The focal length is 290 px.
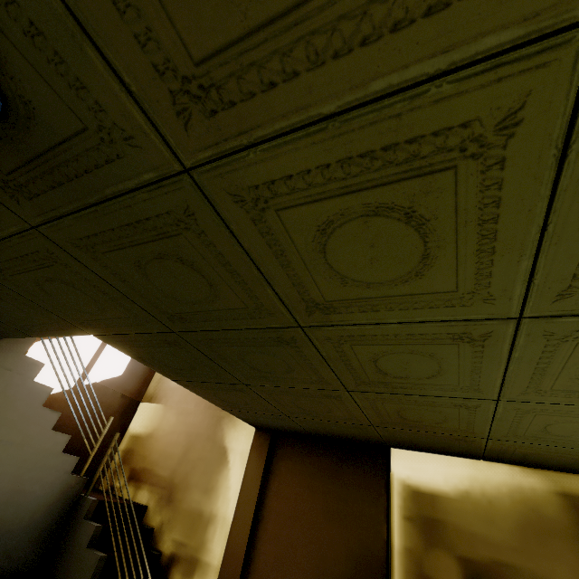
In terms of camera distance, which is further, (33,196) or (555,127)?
(33,196)

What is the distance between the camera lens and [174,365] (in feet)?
9.03

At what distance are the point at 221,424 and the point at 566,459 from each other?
14.3 feet

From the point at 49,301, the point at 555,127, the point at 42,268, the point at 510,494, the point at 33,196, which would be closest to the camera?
the point at 555,127

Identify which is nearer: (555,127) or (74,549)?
(555,127)

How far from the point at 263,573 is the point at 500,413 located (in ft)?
11.0

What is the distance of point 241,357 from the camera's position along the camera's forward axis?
222 centimetres

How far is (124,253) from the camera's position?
142 centimetres

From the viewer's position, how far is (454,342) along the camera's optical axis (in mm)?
1448

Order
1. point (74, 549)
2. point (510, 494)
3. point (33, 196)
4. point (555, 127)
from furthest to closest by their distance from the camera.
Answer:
1. point (74, 549)
2. point (510, 494)
3. point (33, 196)
4. point (555, 127)

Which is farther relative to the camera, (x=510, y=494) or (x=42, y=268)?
(x=510, y=494)

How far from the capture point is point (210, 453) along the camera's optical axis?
464 cm

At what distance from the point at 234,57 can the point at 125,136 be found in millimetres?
448

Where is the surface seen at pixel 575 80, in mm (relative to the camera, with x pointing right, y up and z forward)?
(582, 426, 589)

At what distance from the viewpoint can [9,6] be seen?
2.26 feet

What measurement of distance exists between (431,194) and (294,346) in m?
1.27

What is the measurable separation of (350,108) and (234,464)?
488 centimetres

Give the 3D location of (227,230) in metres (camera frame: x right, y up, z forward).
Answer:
(-0.24, 0.23, 1.14)

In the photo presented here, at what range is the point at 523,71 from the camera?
1.95ft

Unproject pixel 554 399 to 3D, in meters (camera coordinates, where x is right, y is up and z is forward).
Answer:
(1.57, -0.65, 1.72)

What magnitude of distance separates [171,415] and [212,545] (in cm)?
223

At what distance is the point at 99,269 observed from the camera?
1.58 m

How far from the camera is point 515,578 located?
2.66 m
